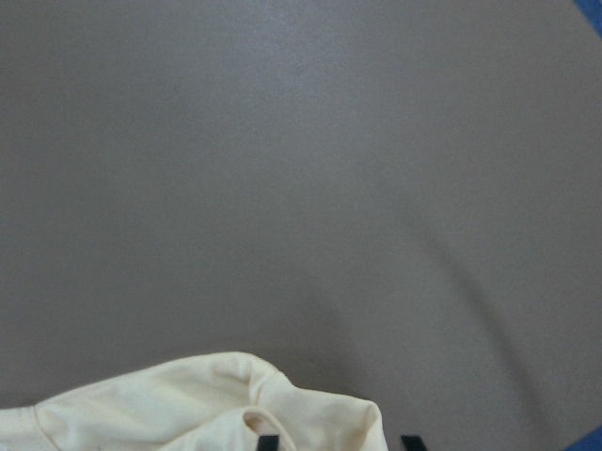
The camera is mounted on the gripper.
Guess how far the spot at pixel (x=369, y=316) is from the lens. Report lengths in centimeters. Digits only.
19.1
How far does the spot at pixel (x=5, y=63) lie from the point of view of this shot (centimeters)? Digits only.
21.2
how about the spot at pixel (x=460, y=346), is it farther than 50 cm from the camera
no
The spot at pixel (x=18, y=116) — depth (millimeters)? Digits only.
209
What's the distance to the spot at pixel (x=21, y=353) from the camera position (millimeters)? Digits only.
198
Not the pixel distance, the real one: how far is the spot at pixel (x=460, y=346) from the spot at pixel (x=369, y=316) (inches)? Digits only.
1.6
